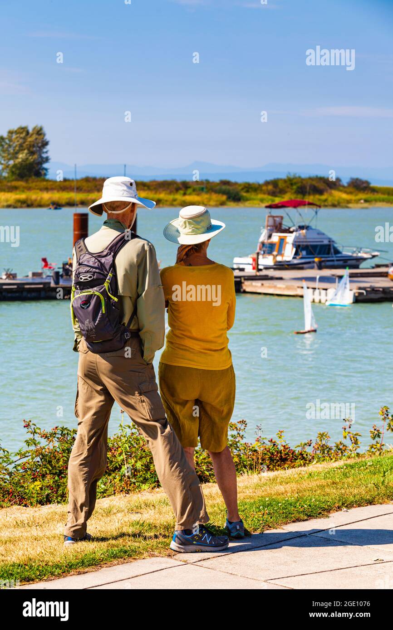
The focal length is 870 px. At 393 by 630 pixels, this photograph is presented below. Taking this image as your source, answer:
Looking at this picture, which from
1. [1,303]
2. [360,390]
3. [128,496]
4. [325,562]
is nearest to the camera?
[325,562]

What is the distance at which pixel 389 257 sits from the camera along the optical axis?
7631 centimetres

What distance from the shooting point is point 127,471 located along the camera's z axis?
7.89 m

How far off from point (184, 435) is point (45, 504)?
3.07 m

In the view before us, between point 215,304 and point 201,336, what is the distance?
0.21 m

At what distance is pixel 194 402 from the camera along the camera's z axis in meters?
5.20

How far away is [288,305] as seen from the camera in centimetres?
4181

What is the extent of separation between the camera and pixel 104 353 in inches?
192

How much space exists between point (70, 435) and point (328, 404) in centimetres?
1223

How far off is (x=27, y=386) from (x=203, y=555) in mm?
18078

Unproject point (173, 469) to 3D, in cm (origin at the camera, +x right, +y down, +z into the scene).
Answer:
(-13, 88, 493)

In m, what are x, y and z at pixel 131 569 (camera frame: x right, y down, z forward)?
(-0.34, 1.34, 4.55)

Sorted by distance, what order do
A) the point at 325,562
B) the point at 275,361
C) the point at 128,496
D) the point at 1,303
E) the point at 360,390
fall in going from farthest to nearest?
the point at 1,303, the point at 275,361, the point at 360,390, the point at 128,496, the point at 325,562

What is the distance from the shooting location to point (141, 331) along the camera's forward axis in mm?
4867

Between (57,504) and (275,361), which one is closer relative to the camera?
(57,504)

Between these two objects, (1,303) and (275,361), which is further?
(1,303)

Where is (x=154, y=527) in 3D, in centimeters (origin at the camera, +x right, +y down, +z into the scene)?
(-27, 135, 547)

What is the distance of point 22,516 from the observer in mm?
6715

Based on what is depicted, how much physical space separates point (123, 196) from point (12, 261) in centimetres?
6107

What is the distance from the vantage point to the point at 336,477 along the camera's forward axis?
22.8ft

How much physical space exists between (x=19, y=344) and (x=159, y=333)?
27.8 m

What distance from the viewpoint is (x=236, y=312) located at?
132ft

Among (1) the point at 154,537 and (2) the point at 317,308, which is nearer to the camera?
(1) the point at 154,537
